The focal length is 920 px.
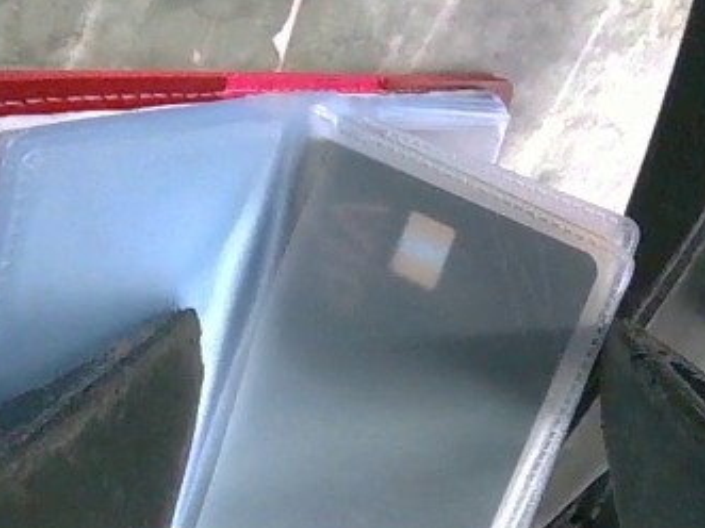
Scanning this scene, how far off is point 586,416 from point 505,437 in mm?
16

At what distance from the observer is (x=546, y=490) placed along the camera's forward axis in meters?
0.16

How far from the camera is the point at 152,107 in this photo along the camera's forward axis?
0.13 metres

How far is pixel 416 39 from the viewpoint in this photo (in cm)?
18.4

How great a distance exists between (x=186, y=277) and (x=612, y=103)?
0.626ft

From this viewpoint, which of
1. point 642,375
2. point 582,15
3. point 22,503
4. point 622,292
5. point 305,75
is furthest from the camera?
point 582,15

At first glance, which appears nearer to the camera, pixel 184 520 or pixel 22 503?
pixel 22 503

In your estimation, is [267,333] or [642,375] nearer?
[642,375]

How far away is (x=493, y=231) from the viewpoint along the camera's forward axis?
143 mm

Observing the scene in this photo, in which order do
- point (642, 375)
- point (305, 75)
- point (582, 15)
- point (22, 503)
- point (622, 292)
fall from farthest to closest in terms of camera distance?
point (582, 15)
point (305, 75)
point (622, 292)
point (642, 375)
point (22, 503)

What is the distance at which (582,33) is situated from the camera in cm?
25.0

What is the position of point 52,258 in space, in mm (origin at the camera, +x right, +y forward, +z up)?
(-39, 125, 1)

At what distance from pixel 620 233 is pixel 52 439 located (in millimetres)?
83

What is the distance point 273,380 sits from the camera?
0.16 meters

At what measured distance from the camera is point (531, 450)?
14.5cm

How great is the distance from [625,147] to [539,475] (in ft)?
0.68

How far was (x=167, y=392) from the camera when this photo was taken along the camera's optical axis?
0.441ft

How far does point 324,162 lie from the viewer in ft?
0.51

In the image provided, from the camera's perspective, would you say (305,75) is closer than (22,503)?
No

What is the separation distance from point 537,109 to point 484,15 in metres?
0.05

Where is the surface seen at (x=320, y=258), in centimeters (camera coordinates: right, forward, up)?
(-0.5, 15.7, 0.1)

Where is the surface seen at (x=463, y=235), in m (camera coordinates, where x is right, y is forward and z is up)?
(0.018, 0.145, 0.005)

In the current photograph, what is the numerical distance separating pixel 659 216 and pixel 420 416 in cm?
5.2
